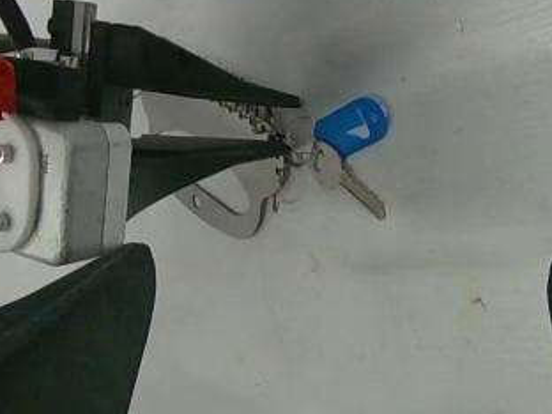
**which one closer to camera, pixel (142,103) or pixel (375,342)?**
pixel (375,342)

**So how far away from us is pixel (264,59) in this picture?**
roughly 0.374 m

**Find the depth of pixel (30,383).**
roughly 0.098 m

